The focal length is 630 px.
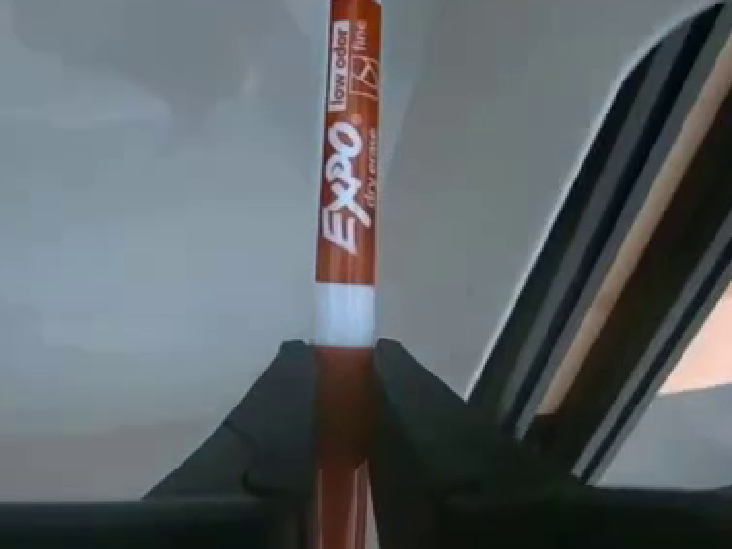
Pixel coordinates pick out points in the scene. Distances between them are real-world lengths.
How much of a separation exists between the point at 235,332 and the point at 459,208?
3.20 inches

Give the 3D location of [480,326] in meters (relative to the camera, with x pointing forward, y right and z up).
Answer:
(0.136, 0.023, -0.011)

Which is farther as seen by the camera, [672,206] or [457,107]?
[672,206]

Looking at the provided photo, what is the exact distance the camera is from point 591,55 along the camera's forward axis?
10.7 cm

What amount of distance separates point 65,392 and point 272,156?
0.097 metres

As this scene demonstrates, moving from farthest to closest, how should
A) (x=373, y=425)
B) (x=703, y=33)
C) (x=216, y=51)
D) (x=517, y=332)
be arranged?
(x=517, y=332)
(x=703, y=33)
(x=216, y=51)
(x=373, y=425)

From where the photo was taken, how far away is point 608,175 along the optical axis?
179 millimetres

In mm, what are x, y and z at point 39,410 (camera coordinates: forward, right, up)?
(180, -100, -42)

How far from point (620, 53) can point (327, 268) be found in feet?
0.184

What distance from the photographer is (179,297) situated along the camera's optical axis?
17.2 centimetres

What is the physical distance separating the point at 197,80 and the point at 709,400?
319 mm

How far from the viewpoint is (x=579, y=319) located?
215mm

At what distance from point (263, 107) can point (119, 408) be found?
10.7cm

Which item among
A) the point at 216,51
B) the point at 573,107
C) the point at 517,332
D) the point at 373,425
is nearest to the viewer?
the point at 373,425

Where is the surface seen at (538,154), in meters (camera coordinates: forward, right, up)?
(0.119, 0.031, 0.022)

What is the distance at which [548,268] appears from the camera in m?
0.199

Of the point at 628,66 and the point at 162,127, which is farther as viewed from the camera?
the point at 162,127

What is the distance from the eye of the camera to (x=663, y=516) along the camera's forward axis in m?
0.038

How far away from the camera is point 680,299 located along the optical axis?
21.4 centimetres

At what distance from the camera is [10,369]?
0.166 m

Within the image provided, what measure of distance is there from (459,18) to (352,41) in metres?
0.056

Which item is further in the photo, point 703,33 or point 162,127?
point 703,33

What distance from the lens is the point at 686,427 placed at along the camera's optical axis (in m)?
0.358
